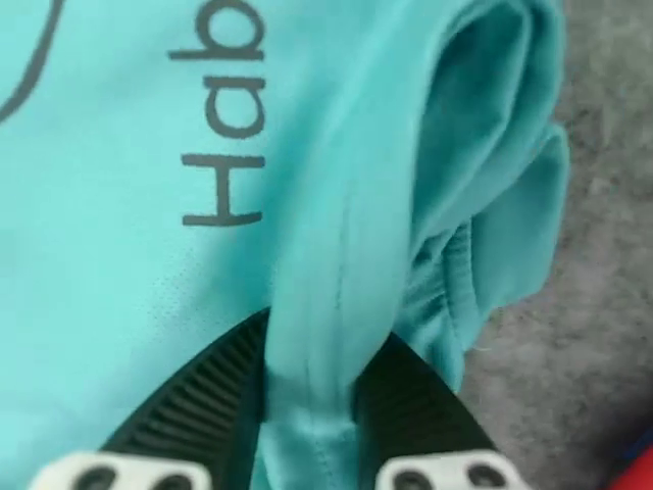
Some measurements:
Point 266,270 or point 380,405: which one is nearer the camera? point 380,405
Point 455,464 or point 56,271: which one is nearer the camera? point 455,464
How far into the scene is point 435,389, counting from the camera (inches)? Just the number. 3.8
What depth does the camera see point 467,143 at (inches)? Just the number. 4.3
